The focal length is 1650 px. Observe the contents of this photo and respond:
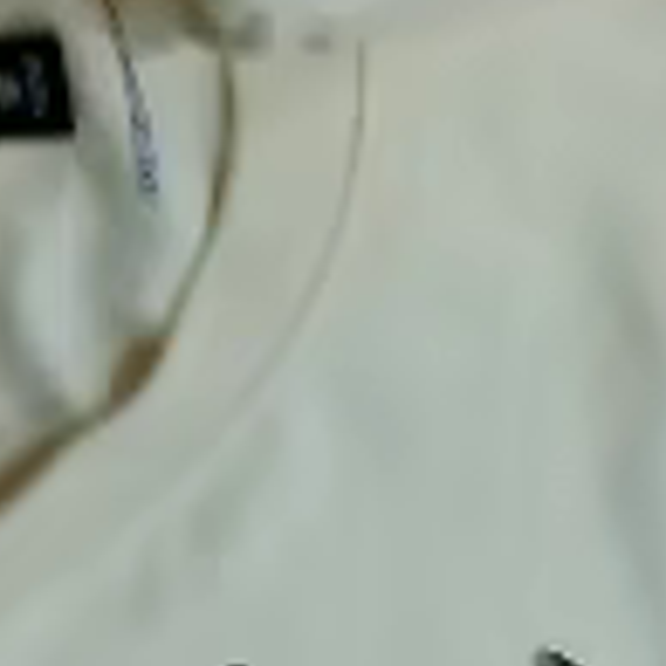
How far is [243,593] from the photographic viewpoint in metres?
0.331

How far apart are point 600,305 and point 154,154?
110 millimetres

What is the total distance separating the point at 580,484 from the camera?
14.33 inches

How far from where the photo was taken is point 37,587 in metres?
0.305

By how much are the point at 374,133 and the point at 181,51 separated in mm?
42

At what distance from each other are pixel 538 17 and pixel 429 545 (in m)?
0.114

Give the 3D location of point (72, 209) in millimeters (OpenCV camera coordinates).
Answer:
(-43, -20, 274)

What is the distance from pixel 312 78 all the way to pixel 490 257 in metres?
0.058

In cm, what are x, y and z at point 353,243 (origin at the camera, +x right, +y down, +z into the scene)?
(0.4, -1.6, 30.6)

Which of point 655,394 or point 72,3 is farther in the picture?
point 655,394

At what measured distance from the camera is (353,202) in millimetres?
302

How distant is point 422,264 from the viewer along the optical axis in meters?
0.315

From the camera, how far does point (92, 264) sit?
0.281 m

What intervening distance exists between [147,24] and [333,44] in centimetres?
3.5

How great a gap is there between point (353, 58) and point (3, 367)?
0.080 meters

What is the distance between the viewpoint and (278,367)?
0.310 m

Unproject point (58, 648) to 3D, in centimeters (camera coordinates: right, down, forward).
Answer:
(-5.3, 6.0, 31.4)

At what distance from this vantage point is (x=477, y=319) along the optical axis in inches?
12.92

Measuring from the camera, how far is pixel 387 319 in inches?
12.50
